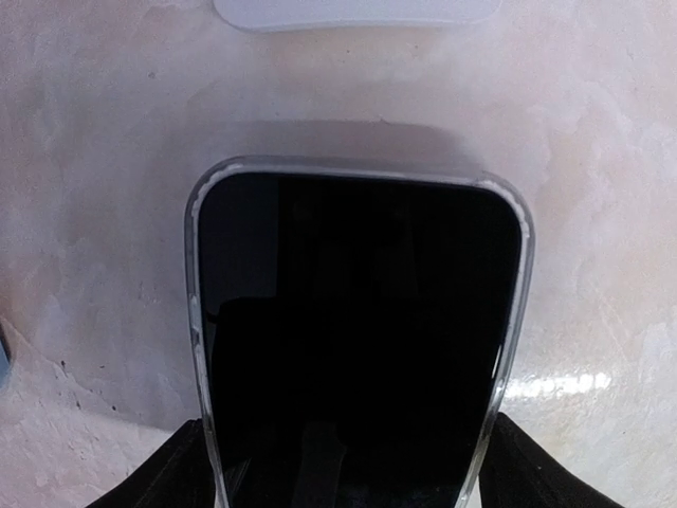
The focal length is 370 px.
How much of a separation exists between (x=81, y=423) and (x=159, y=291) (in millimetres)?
70

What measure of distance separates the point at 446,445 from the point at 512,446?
0.058ft

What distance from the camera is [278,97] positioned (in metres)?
0.080

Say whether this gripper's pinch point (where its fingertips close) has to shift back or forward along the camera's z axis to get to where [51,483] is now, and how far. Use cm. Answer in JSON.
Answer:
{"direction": "forward", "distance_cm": 1.9}

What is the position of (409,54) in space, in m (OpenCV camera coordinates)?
(0.016, -0.046, 0.077)

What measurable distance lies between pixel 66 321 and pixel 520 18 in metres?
0.155

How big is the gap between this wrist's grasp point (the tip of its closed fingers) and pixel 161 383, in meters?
0.055

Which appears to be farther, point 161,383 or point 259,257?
point 161,383

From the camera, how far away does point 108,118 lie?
0.081 metres

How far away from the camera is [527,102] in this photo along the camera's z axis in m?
0.078

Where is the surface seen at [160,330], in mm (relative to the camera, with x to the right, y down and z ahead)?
(-49, 21, 93)

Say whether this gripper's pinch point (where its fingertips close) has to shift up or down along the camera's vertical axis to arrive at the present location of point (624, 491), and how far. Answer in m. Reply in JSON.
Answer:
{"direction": "down", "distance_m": 0.054}

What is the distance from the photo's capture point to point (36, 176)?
8.4 centimetres

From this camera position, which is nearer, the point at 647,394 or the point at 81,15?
the point at 81,15

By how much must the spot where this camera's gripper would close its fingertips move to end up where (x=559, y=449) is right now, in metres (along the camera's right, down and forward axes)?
(0.074, 0.016, 0.006)

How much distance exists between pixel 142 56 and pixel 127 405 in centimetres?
10.3

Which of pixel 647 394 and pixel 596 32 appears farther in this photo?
pixel 647 394

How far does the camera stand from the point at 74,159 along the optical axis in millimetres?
83

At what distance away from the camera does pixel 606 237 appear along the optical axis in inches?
3.34

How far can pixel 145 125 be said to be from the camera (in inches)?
3.21

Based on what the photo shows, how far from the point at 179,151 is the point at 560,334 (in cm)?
11.2

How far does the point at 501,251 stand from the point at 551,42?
0.058 meters

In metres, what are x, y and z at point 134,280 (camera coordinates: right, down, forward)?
(-0.055, 0.007, 0.090)

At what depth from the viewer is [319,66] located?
7.8cm

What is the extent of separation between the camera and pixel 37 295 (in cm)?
9.3
